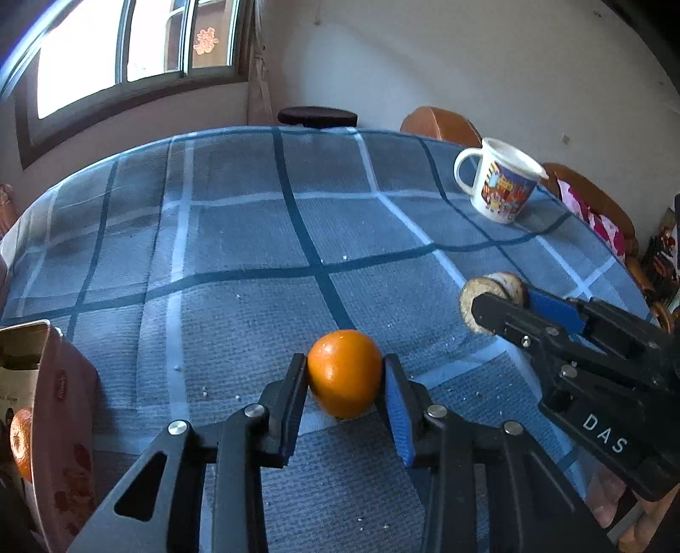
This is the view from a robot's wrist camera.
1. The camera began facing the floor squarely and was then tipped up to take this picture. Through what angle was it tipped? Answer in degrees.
47 deg
